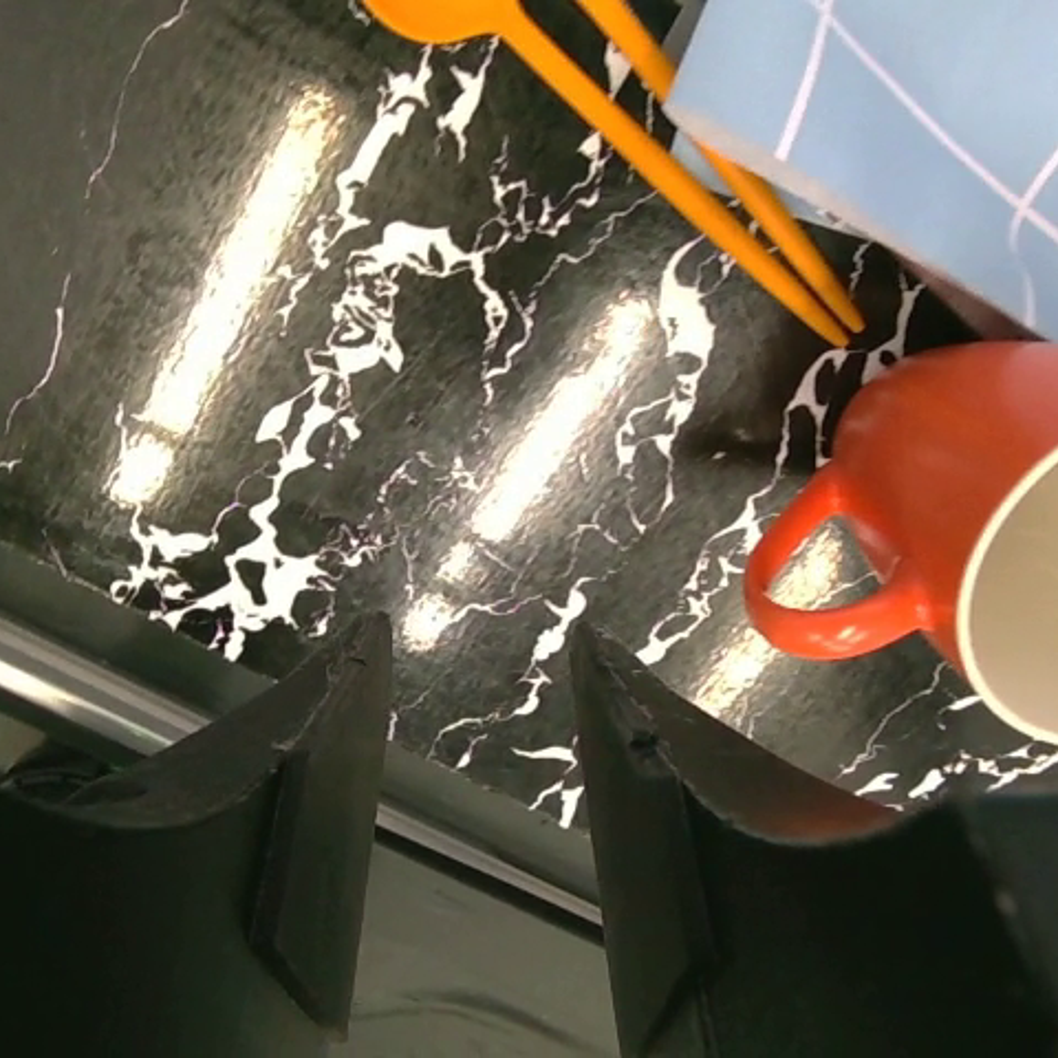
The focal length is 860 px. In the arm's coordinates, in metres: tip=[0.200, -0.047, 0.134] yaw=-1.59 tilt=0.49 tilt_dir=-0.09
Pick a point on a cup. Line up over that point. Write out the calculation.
Cup: at (1010, 479)
Spot straight below the gripper: (473, 447)
Offset right in the image: about 0.106 m
Offset up in the image: about 0.022 m, ignoring height (the point only appears below the landing spot because of the viewpoint)
Image right, in the arm's axes = (cos(yaw), sin(yaw)) = (cos(-1.59), sin(-1.59)) = (-0.019, -1.000)
Image up, in the arm's axes = (-sin(yaw), cos(yaw)) = (1.000, -0.019)
Move = offset right * image right + offset up * image up = 0.106 * (-0.019, -1.000) + 0.022 * (1.000, -0.019) = (0.020, -0.106) m
New position = tip + move = (0.200, -0.047) + (0.020, -0.106) = (0.220, -0.153) m
Distance to move = sqrt(0.020^2 + (-0.106)^2) = 0.108 m
Lined up before moving (within 0.02 m)? 0.108 >= 0.02, so no
